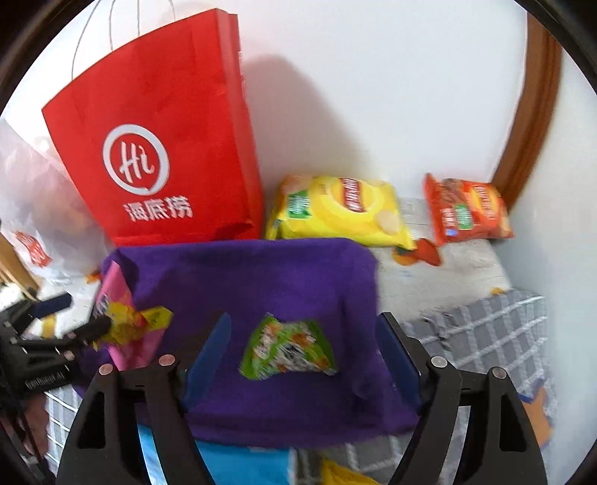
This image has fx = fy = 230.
the pink packet at x=126, y=324 further from lens than the orange-red chips bag at x=467, y=209
Answer: No.
the yellow chips bag at x=335, y=212 further from lens than point x=315, y=350
Answer: Yes.
the small green snack packet at x=287, y=350 further from lens than point x=192, y=361
Answer: Yes.
